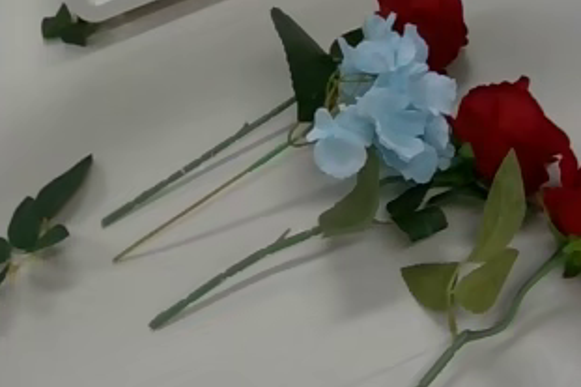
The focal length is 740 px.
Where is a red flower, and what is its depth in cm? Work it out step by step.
Pixel: (492, 124)
Endpoints: (475, 158), (544, 116)
Apparent size = √((544 − 475)² + (158 − 116)²) = 81 px
Real size ≈ 5.2 cm
Depth = focal length × real size / apparent size = 740 × 5.2 / 81 = 47.5 cm
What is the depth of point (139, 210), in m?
0.591
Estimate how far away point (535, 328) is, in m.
0.438
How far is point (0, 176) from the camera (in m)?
0.667
